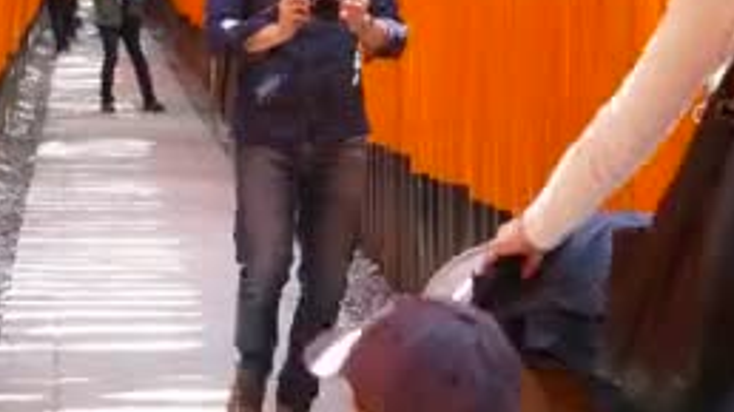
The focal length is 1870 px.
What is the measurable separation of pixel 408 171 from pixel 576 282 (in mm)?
6328

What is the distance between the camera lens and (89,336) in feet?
26.4

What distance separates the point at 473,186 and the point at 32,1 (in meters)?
17.2

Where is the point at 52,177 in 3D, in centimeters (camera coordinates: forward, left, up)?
(1441, 243, 22)

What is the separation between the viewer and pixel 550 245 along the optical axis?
2.75m

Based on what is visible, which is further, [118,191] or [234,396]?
[118,191]

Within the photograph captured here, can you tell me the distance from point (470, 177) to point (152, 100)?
491 inches

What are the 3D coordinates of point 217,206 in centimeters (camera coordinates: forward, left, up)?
(1284, 103, 0)

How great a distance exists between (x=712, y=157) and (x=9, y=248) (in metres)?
8.80

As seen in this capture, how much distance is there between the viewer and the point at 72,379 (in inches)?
283

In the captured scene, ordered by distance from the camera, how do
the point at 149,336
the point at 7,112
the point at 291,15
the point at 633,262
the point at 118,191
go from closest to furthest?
the point at 633,262 → the point at 291,15 → the point at 149,336 → the point at 118,191 → the point at 7,112

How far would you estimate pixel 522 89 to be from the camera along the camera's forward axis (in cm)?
707

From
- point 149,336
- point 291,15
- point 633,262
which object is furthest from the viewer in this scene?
point 149,336

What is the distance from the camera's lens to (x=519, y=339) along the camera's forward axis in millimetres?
2990

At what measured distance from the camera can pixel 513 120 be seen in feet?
23.6

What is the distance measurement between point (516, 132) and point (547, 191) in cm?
445

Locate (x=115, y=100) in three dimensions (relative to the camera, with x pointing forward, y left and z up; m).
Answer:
(21.16, 2.87, 1.20)

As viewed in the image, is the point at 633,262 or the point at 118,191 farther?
the point at 118,191

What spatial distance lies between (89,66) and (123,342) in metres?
19.7

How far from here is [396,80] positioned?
9680mm

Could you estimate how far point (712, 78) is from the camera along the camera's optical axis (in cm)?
258

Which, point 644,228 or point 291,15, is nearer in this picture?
point 644,228

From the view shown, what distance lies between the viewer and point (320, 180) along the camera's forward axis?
5594mm
